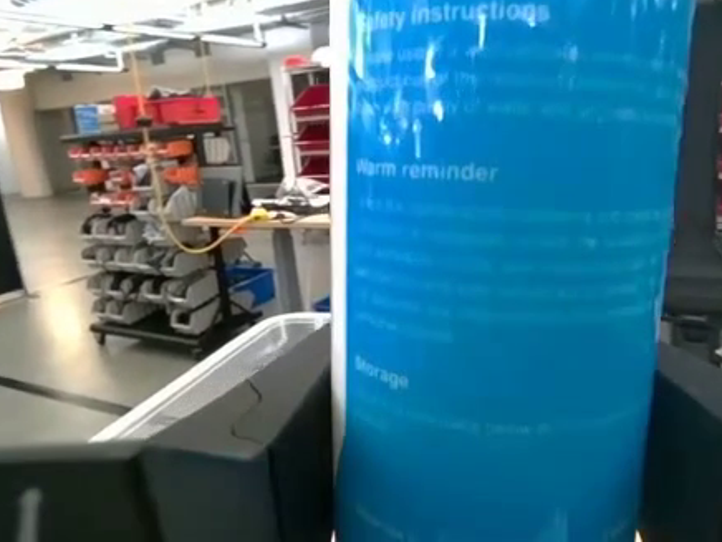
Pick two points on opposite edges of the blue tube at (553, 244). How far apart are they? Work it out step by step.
Actual span: about 4.2 cm
Endpoints: (347, 235), (666, 250)
Span in pixels = sqrt((666 - 347)^2 + (250 - 235)^2) = 319 px
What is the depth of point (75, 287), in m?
4.353
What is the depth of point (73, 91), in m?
4.779
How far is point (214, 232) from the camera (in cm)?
278.9
